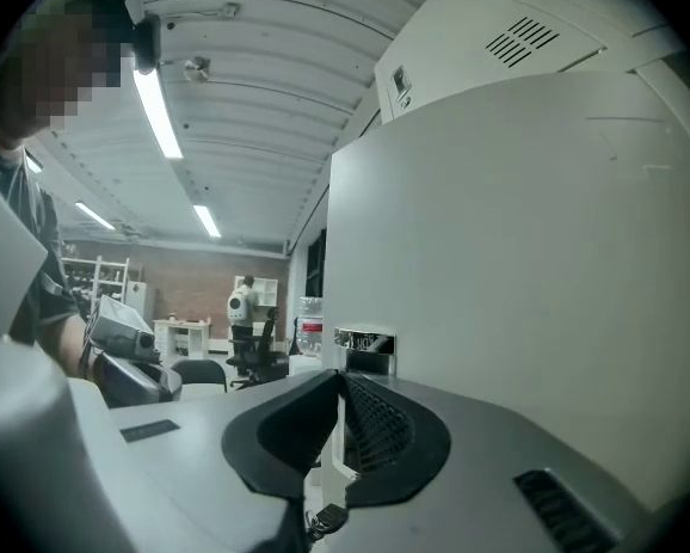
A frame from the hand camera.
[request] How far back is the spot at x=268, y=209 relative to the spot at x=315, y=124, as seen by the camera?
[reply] 5.0 ft
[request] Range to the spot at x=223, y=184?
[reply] 7.1 ft
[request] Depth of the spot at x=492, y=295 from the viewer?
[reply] 0.2 ft
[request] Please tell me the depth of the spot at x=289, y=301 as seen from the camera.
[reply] 12.9 ft
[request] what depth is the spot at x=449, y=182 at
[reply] 0.3 ft
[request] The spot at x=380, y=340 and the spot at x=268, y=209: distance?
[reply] 11.1 ft
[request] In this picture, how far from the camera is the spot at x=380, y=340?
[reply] 0.3 ft
